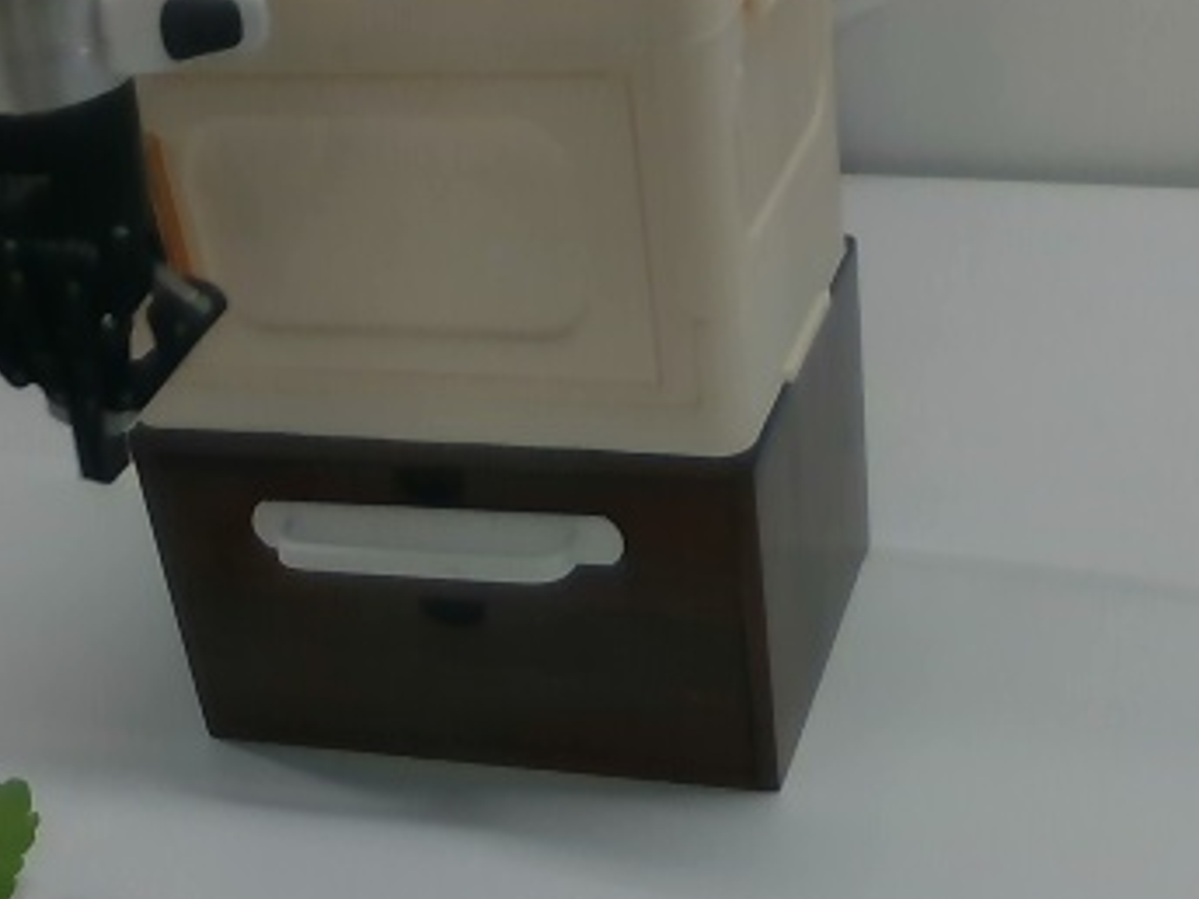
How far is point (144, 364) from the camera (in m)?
0.851
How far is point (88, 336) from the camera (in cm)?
84.6
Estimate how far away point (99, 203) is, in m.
0.801
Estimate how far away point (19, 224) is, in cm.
79.8
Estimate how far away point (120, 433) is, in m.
0.887
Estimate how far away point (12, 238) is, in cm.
80.2
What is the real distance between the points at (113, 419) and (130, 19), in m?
0.180
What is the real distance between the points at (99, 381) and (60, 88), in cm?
14.0
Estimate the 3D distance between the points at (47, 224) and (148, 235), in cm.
4.6
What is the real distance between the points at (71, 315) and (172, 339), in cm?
4.2
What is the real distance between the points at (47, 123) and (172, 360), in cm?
10.7
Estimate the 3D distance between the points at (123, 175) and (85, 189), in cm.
1.9
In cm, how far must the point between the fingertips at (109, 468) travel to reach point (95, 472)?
1.2
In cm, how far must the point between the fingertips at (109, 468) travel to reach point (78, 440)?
2.4
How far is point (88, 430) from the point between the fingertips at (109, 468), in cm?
2.9
